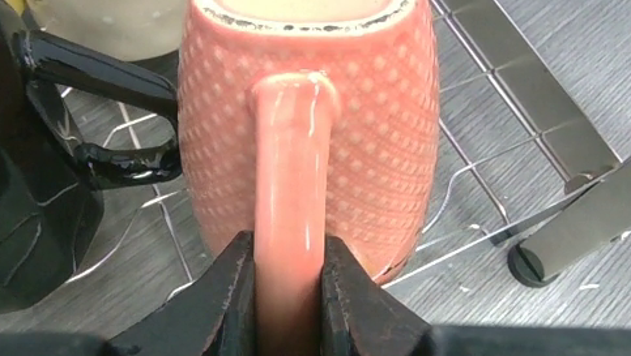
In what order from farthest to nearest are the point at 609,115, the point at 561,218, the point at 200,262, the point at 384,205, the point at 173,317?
the point at 609,115 → the point at 200,262 → the point at 561,218 → the point at 384,205 → the point at 173,317

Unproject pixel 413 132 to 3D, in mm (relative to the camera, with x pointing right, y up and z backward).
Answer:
(24, 11, -138)

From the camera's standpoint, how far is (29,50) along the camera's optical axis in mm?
145

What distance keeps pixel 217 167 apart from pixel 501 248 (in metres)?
0.185

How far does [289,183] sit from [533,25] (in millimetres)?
288

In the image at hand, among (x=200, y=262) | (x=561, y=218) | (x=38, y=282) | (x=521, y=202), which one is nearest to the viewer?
(x=38, y=282)

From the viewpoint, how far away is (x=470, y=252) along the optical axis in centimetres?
27.5

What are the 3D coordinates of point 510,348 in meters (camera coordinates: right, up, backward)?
(0.012, -0.010, -0.034)

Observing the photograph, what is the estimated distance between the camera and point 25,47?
0.144m

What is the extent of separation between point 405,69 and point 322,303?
5.3cm

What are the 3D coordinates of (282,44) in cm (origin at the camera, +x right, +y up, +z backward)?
(-0.7, 2.7, -11.3)

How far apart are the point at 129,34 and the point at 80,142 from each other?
0.065 meters

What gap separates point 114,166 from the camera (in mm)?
195

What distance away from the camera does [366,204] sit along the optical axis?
143 mm

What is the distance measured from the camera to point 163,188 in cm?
27.2

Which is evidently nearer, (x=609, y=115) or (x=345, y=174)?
(x=345, y=174)

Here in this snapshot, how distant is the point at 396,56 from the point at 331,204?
0.126 feet

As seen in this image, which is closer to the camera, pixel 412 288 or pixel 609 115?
pixel 412 288

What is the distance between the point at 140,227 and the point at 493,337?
24.6 centimetres

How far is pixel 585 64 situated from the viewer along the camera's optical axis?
0.339m

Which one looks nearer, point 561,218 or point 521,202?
point 561,218

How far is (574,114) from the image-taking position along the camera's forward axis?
0.228m

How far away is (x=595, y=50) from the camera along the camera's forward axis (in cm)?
34.5
